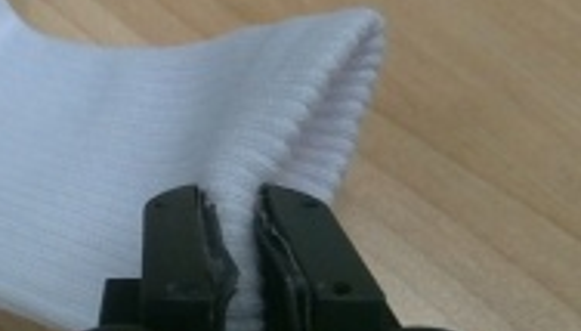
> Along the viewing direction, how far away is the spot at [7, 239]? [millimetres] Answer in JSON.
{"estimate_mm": 120}
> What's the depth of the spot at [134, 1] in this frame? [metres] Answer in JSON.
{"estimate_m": 0.177}
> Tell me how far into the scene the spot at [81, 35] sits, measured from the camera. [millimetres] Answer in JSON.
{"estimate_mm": 172}
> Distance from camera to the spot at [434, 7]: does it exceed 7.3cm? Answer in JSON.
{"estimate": true}
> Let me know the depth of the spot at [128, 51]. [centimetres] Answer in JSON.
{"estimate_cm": 16.1}
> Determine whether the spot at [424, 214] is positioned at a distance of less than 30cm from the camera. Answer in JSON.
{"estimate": true}
